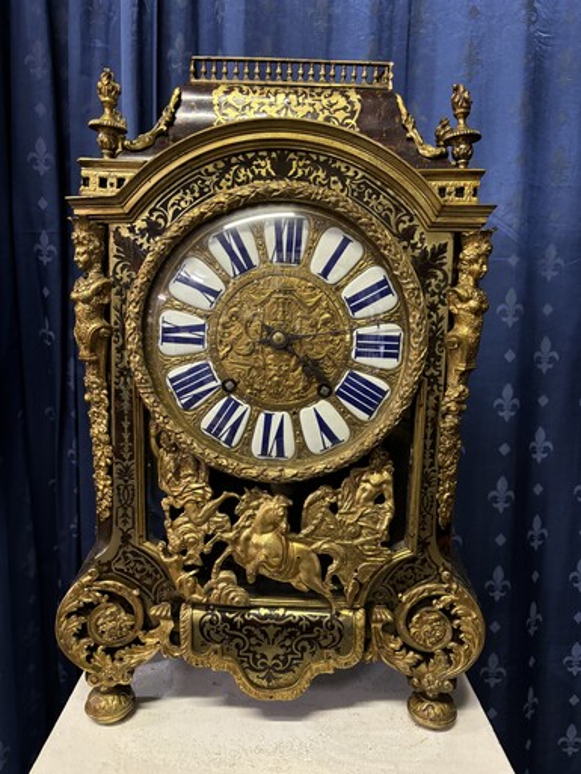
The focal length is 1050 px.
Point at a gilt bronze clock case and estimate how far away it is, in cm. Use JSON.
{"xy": [278, 383], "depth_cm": 102.8}
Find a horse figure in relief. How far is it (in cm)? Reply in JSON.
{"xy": [270, 545], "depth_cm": 105.0}
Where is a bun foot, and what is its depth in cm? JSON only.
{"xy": [110, 703], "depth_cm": 107.8}
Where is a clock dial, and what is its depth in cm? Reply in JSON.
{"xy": [281, 340], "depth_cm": 101.5}
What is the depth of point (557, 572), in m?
1.362
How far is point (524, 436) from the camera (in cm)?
134.4
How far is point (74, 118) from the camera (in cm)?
126.9
